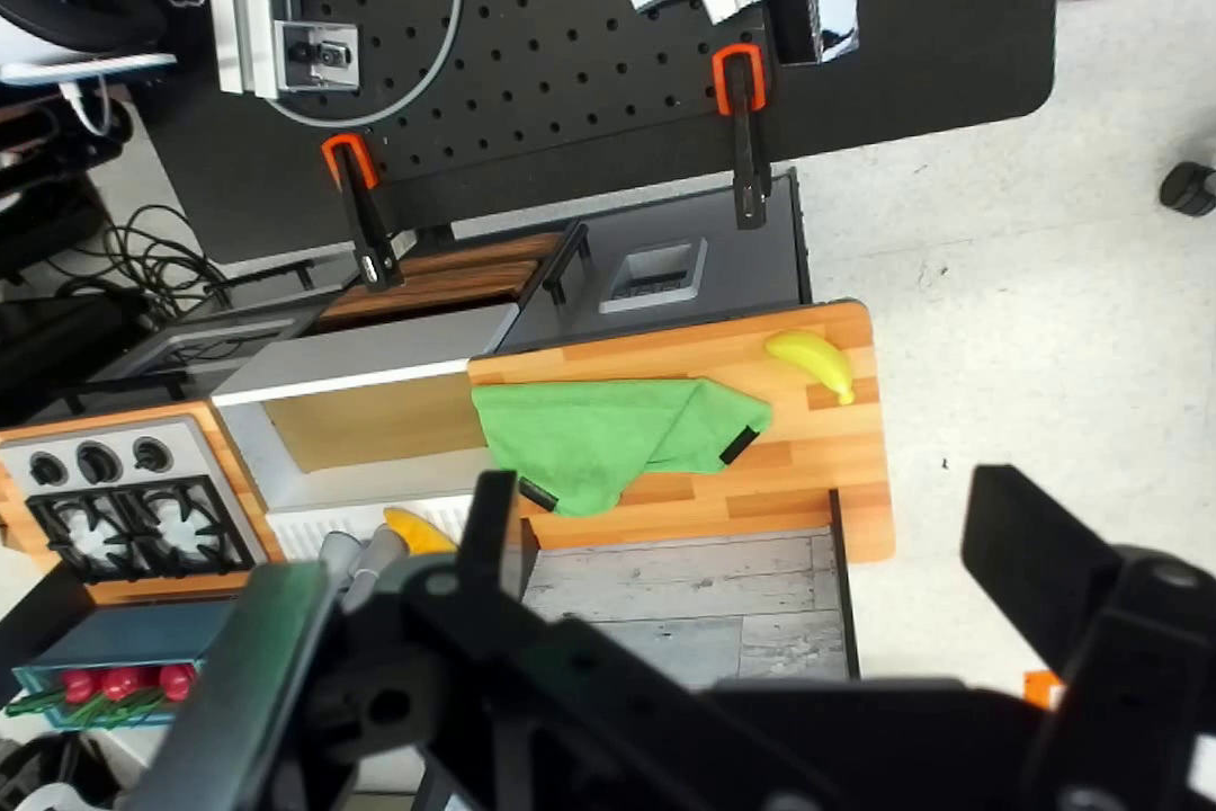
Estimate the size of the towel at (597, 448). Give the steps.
Real span ≈ 26.4 cm
Edge pixels: (489, 452), (748, 443)
Span in the image = √((748 - 489)² + (452 - 443)²) = 259 px
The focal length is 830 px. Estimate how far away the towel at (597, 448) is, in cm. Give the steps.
Distance = focal length · real span / span in the image = 830 · 26.4 / 259 = 84.6 cm
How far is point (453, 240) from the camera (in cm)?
137.8
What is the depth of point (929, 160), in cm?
120.8
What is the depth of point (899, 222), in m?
1.260
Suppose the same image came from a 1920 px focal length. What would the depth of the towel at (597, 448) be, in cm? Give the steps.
Distance = focal length · real span / span in the image = 1920 · 26.4 / 259 = 195.7 cm
